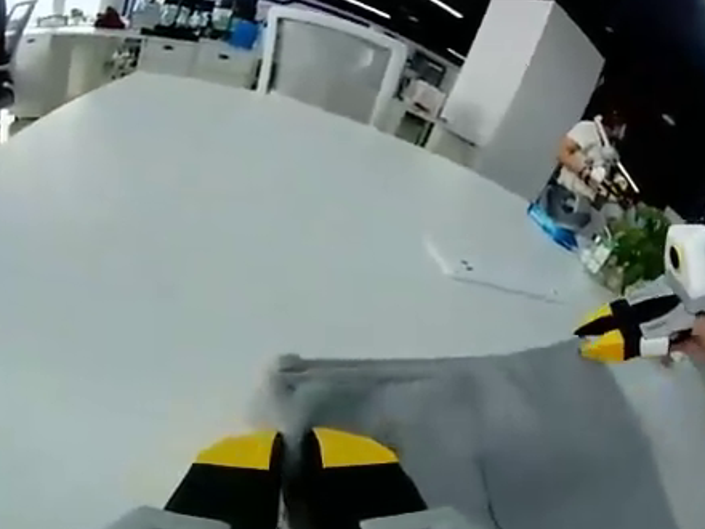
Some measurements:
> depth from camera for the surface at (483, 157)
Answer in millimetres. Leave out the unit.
3049
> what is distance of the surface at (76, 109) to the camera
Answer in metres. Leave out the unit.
0.293
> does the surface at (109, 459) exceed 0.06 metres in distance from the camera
Yes
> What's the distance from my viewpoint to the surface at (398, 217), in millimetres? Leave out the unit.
371
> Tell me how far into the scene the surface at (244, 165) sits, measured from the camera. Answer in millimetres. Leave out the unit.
320
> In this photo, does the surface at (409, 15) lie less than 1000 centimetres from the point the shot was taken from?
Yes
